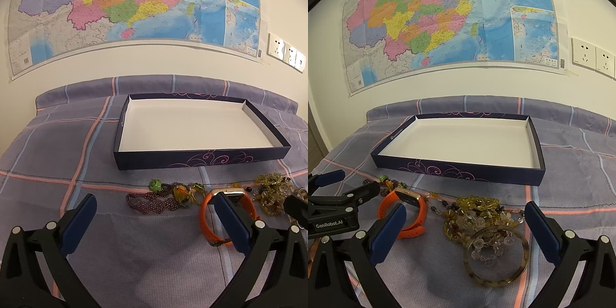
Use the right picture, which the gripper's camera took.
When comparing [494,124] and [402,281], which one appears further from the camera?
[494,124]

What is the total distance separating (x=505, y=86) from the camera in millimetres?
383

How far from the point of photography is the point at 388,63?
425 millimetres

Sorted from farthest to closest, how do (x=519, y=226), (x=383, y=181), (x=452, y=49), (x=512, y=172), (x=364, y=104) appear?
1. (x=364, y=104)
2. (x=452, y=49)
3. (x=383, y=181)
4. (x=512, y=172)
5. (x=519, y=226)

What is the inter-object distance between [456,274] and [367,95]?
73.3cm

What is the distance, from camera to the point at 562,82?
1.026 ft

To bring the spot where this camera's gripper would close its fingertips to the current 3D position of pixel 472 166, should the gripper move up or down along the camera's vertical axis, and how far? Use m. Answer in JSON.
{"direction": "up", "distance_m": 0.029}

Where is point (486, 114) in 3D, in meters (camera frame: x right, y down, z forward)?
(0.057, -0.095, 0.331)

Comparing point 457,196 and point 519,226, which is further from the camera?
point 457,196

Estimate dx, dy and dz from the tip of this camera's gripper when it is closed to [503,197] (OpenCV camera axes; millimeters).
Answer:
(50, 10, 48)

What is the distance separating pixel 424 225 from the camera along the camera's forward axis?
0.499 feet

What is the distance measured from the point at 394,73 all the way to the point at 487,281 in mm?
619

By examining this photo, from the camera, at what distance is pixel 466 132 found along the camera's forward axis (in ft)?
1.044

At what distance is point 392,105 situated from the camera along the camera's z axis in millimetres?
514

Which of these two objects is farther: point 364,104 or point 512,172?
point 364,104

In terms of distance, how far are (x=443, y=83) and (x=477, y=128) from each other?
0.222m

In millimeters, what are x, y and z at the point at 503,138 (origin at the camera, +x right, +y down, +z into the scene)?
(84, -33, 287)

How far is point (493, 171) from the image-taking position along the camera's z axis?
0.184 metres

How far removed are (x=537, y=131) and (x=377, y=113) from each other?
0.611 metres

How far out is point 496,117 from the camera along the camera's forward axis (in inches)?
12.93

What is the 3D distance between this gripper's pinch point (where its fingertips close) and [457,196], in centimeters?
6.1

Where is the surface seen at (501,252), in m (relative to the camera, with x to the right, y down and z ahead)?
(0.040, 0.098, 0.117)

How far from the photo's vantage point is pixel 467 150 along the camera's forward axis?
0.265 m

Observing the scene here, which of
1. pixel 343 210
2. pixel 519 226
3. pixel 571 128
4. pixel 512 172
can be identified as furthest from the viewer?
pixel 571 128

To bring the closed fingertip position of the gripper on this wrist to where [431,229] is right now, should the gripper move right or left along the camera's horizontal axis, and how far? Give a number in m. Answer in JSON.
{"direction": "left", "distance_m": 0.039}

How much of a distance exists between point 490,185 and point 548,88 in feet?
1.151

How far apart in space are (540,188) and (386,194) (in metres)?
0.229
